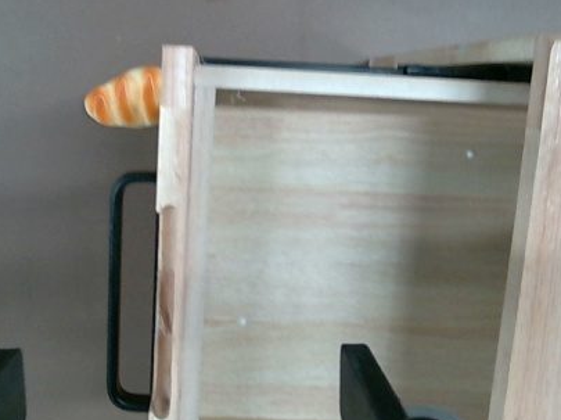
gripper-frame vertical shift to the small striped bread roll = Up by 4.5 centimeters.
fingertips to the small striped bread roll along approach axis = 41.3 centimeters.
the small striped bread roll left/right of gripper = Left.
